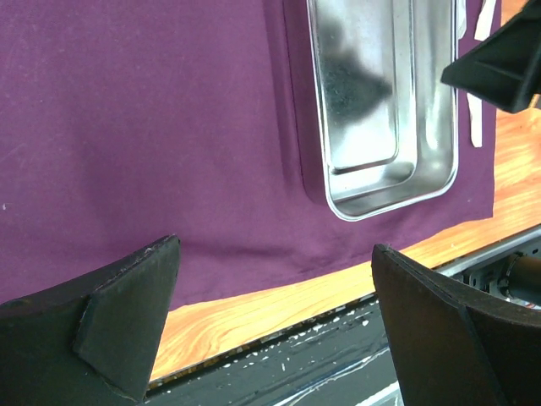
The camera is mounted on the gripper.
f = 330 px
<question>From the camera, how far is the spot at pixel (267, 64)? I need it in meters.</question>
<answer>0.262</answer>
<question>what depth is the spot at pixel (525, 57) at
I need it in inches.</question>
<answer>9.0</answer>
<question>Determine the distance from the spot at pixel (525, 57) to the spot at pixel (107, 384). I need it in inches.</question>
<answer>11.9</answer>
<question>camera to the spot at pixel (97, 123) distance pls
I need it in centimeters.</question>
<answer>21.6</answer>
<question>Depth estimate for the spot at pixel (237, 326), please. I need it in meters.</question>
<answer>0.291</answer>
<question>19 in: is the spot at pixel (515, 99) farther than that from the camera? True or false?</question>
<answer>false</answer>
